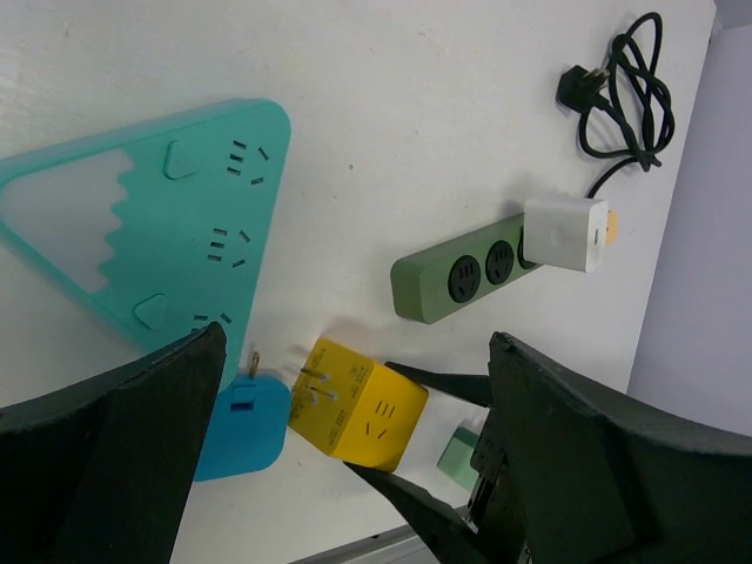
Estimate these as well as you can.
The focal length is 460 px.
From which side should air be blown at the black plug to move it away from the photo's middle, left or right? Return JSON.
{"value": "left"}
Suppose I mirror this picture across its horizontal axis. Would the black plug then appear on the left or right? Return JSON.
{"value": "right"}
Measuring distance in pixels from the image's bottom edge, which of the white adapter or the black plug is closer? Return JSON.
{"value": "the white adapter"}
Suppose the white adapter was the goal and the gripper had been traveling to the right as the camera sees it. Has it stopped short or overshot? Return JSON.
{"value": "stopped short"}
